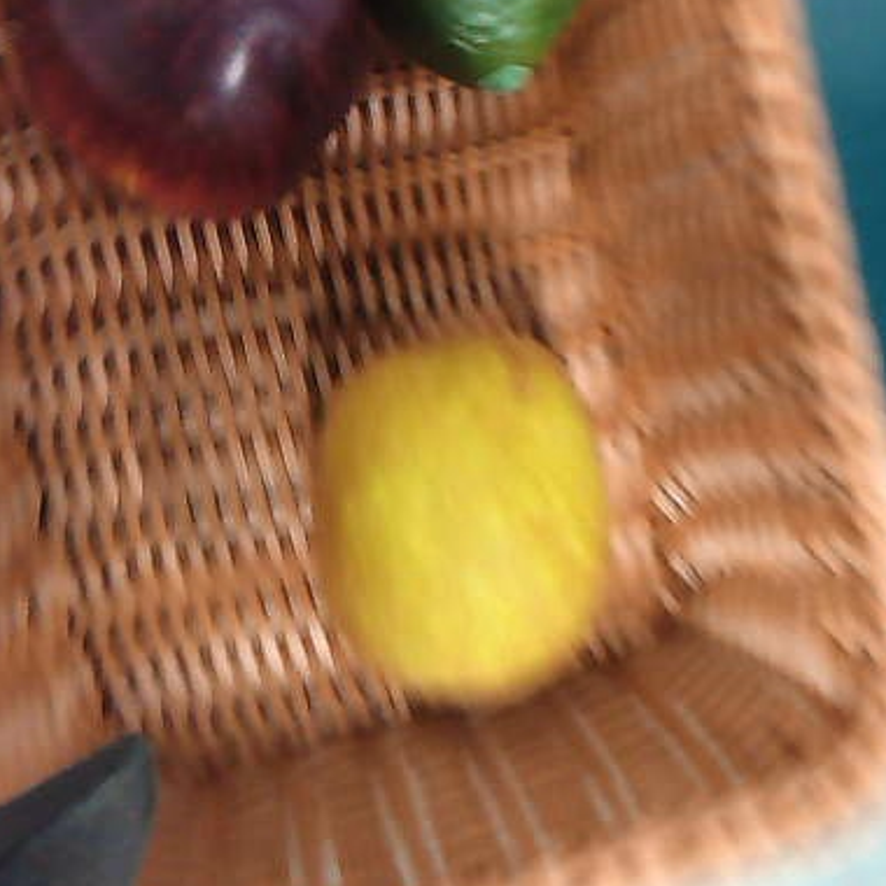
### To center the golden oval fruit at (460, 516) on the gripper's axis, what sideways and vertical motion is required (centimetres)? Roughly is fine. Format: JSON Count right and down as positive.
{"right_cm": -2, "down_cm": 0}

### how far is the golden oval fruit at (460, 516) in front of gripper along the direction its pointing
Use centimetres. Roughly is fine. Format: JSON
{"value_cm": 7}

